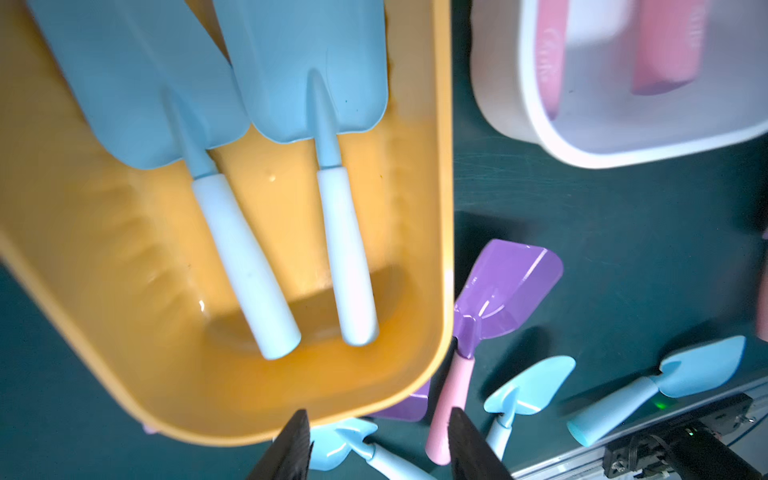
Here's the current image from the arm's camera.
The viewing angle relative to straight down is 25°.
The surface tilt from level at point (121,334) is 88°.
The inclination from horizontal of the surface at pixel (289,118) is 1°.
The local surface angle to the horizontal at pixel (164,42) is 11°.
